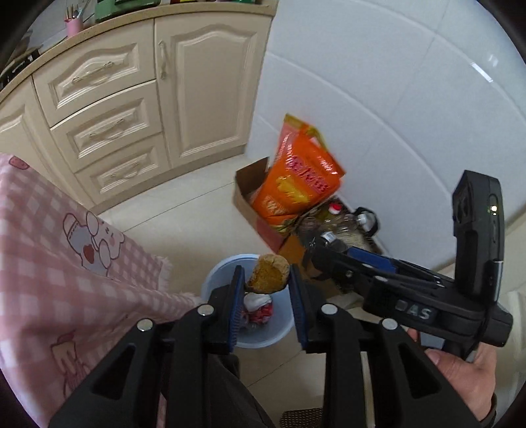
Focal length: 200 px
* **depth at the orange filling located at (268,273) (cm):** 11.7
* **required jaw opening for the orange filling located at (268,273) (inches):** 0.8
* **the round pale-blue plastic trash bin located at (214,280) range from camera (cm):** 50.2
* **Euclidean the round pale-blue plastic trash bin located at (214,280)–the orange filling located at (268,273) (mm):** 426
